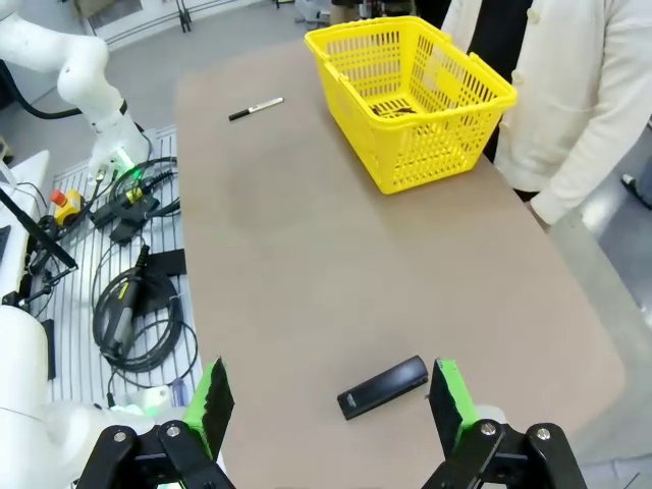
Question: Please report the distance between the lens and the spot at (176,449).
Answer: 8 cm.

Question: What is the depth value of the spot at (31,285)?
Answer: 77 cm.

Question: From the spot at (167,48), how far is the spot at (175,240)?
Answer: 334 cm.

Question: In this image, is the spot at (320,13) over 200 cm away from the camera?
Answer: Yes.

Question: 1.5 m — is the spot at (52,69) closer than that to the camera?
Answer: Yes.

